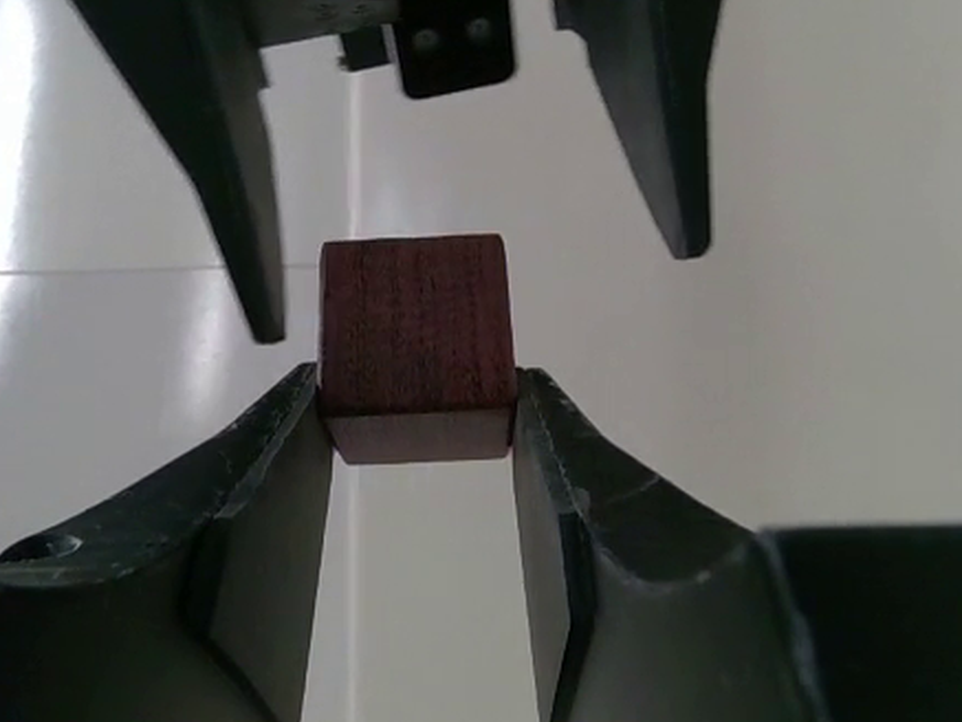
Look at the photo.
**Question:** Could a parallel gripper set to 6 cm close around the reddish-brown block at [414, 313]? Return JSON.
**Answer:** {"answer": true}

